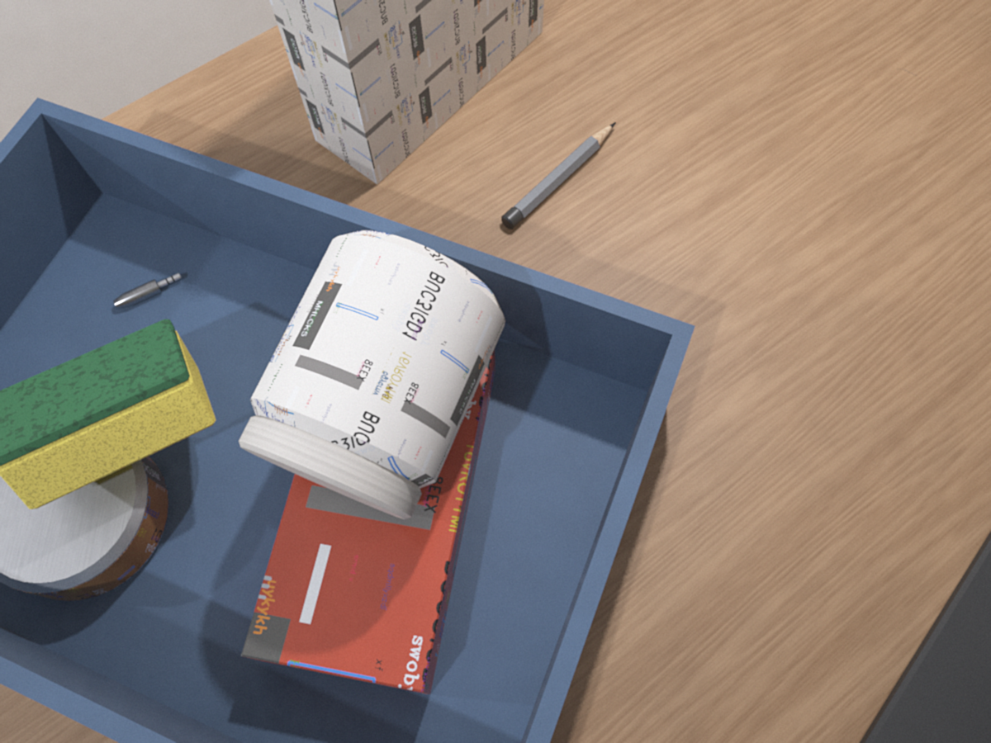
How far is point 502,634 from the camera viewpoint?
1.286 feet

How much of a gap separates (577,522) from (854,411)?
0.554 ft

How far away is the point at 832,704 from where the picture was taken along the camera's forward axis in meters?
0.380

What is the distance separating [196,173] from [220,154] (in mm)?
99

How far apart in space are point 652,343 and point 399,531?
15.4cm

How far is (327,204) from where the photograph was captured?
16.14 inches

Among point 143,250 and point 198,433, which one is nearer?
point 198,433

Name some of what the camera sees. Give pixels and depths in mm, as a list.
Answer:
- plug (143, 291): 464 mm
- can (83, 534): 379 mm

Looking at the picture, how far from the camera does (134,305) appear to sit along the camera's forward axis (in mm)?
469

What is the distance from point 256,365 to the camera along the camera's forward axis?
0.453m

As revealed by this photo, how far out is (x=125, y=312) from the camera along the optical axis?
468mm

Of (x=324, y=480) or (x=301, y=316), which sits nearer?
(x=324, y=480)

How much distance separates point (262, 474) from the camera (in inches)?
16.80

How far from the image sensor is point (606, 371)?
44.2 centimetres

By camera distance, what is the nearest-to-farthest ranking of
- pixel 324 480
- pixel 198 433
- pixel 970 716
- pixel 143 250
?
pixel 324 480 < pixel 970 716 < pixel 198 433 < pixel 143 250

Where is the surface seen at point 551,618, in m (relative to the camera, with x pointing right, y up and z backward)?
(0.028, -0.123, -0.395)

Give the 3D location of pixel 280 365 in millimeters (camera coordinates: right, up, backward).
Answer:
(-88, 3, -324)

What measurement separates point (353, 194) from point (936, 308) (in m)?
0.361
